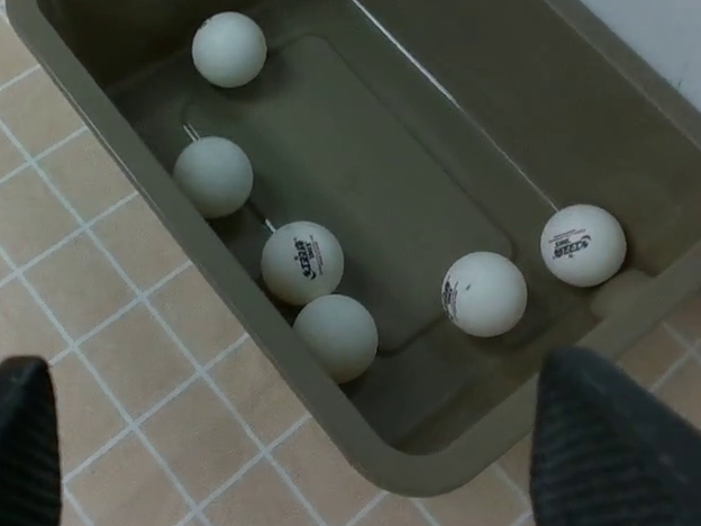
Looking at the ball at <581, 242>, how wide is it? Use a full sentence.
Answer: The width across the ball at <581, 242> works out to 4.0 centimetres.
